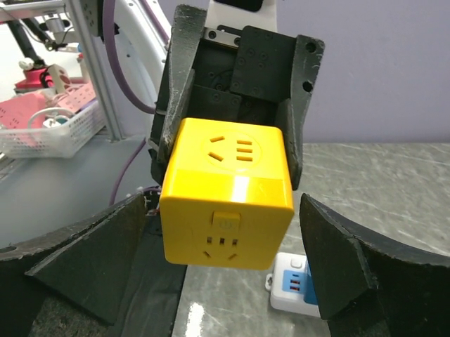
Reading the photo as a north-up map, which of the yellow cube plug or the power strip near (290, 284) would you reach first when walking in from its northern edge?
the yellow cube plug
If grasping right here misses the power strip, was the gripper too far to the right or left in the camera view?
left
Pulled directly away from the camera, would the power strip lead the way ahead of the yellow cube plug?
yes
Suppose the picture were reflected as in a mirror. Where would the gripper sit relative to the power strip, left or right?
right
